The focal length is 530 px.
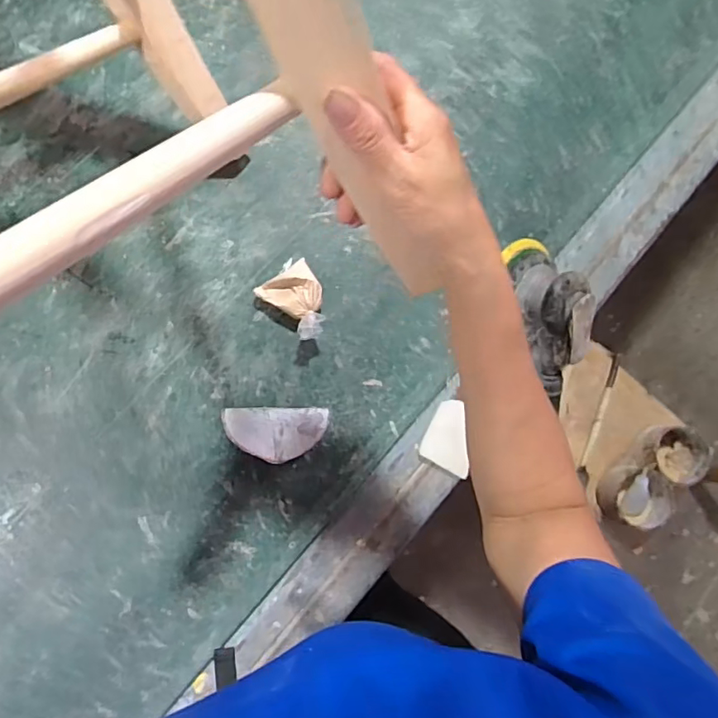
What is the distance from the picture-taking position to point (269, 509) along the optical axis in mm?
580

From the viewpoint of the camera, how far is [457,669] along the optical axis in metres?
0.272

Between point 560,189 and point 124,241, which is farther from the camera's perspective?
point 560,189

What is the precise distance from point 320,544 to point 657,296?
1.089 m

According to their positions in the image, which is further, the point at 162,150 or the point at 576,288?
the point at 576,288

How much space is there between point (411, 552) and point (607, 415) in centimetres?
65.2

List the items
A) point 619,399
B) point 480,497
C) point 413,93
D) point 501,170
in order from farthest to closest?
1. point 619,399
2. point 501,170
3. point 480,497
4. point 413,93

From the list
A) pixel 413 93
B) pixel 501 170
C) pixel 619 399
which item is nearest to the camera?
pixel 413 93

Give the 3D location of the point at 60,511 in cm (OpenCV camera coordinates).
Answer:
(-31.0, 15.9, 55.5)

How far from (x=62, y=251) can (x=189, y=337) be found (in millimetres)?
367

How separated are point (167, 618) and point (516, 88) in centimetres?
73.4

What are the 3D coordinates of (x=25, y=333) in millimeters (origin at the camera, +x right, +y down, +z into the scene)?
(-357, -27, 572)

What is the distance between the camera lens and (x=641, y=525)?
709 millimetres

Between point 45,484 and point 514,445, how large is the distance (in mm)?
480

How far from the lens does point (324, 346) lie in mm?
607

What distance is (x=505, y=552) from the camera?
0.371 m

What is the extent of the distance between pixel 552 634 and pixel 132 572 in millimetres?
437

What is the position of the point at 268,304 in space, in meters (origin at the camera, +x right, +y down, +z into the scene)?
(-0.102, -0.061, 0.601)

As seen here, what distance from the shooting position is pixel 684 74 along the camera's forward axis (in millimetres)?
697

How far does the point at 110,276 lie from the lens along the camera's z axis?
23.29 inches

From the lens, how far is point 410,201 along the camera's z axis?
11.48 inches

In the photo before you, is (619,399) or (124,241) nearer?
(124,241)

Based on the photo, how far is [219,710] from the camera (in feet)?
0.961
